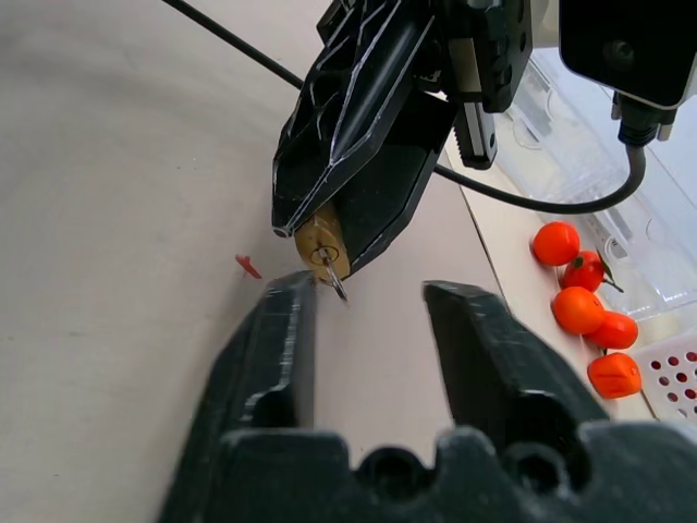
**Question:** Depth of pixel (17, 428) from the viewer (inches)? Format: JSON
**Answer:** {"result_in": 5.0}

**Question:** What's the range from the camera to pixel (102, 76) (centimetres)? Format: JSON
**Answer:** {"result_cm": 20.5}

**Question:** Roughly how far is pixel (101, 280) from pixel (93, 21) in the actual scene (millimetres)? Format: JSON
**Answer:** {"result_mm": 147}

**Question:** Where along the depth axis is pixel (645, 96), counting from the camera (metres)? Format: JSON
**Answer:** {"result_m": 0.126}

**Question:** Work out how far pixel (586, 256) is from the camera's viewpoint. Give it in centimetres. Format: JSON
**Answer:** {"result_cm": 39.4}

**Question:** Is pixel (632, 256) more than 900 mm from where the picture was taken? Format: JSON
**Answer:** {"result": false}

